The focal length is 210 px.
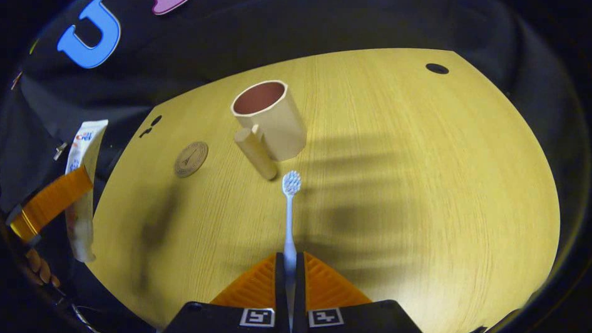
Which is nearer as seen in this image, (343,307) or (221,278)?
(343,307)

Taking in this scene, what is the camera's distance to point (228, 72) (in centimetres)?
52.8

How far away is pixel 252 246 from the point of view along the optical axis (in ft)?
0.759

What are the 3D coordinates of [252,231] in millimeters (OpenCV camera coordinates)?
(-56, 95, 244)

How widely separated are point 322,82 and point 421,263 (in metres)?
0.410

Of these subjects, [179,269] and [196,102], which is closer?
[179,269]

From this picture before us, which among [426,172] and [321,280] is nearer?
[321,280]

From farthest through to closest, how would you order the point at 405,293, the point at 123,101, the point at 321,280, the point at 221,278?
1. the point at 123,101
2. the point at 221,278
3. the point at 405,293
4. the point at 321,280

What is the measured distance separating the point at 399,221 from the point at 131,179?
612mm

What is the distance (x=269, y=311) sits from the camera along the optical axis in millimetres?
64

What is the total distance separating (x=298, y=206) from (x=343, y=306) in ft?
0.584

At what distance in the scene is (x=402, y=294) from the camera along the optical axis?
0.482 feet

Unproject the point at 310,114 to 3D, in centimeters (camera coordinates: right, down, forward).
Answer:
(2.6, -10.6, 34.8)

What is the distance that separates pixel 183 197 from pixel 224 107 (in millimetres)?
268

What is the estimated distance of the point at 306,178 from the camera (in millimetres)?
270

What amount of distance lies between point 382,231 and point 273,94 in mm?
249

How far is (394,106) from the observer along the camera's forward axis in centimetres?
30.4

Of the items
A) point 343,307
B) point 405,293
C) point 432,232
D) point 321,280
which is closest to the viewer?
point 343,307

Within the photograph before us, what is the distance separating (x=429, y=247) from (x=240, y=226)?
238 mm

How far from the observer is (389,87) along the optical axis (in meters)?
0.337

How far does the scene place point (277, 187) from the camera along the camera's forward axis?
0.275 metres

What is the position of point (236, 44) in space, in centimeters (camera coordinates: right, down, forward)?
(-14.9, -35.9, 41.6)

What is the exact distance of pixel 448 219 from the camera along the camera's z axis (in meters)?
0.177
